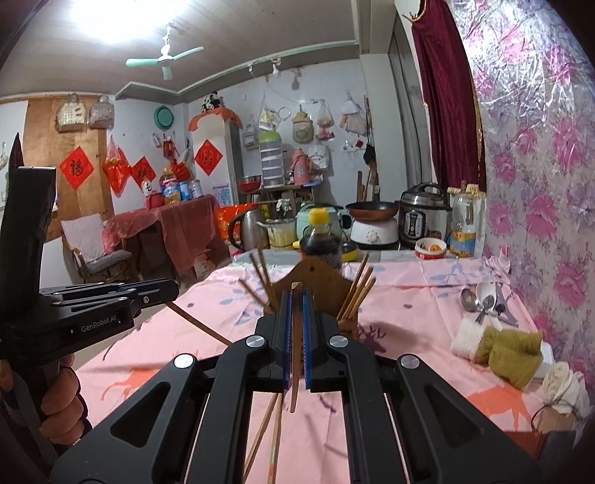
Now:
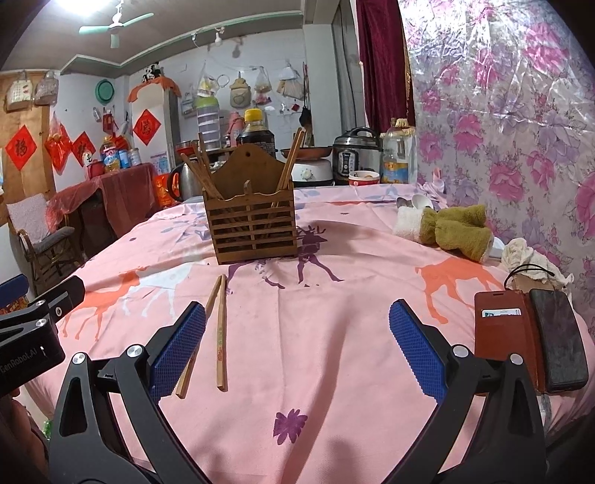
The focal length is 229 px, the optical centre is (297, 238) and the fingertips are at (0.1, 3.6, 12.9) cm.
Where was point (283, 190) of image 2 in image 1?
[348, 320]
